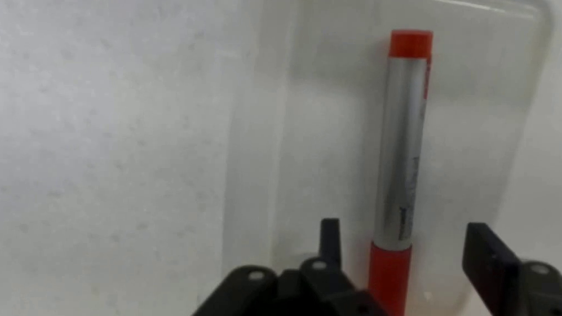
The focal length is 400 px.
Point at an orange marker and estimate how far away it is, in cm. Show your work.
Position in the image: (400, 155)
Edges: (379, 174), (417, 178)
Apparent span = sqrt((417 - 379)**2 + (178 - 174)**2) = 38 px
Physical span ~ 1.7 cm
Depth = focal length * physical span / apparent span = 400 * 1.7 / 38 = 17.9 cm
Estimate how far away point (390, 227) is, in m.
0.186
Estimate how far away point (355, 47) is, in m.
0.167
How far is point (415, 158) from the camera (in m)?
0.177
